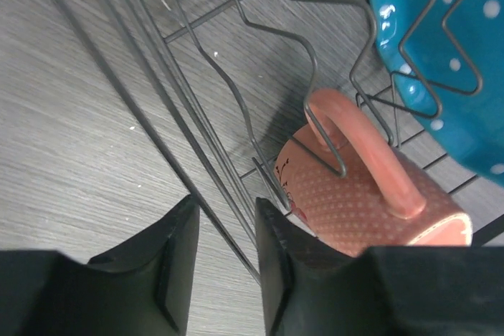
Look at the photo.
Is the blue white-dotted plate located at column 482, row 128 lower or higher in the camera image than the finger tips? higher
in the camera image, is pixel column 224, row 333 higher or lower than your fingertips lower
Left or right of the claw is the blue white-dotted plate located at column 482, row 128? right
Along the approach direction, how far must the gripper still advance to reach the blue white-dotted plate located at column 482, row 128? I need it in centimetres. 5.9
